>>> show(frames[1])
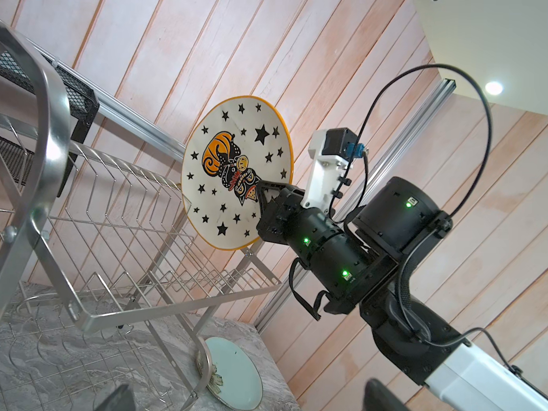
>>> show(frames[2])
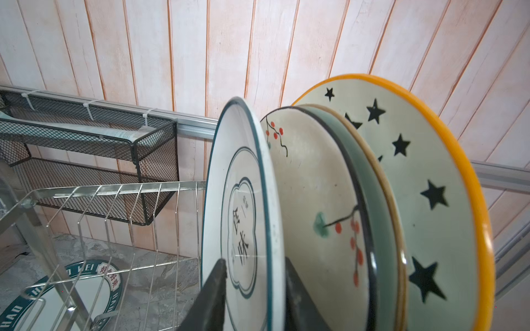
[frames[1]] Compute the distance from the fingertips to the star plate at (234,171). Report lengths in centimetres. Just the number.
34.3
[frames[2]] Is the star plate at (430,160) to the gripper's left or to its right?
right
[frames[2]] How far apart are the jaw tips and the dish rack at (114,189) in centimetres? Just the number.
23.8
